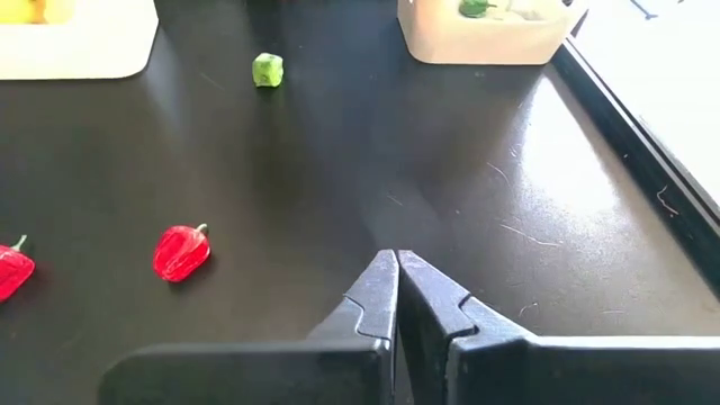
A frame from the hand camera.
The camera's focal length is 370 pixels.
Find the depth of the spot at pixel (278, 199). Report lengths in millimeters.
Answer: 290 mm
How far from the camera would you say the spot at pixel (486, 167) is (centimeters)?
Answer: 33.3 cm
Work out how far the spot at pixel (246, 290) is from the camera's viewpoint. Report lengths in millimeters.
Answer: 246 mm
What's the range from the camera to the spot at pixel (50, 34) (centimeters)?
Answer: 30.3 cm
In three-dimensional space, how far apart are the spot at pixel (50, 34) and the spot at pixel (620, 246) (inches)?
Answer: 19.9 in
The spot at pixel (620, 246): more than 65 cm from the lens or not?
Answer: no
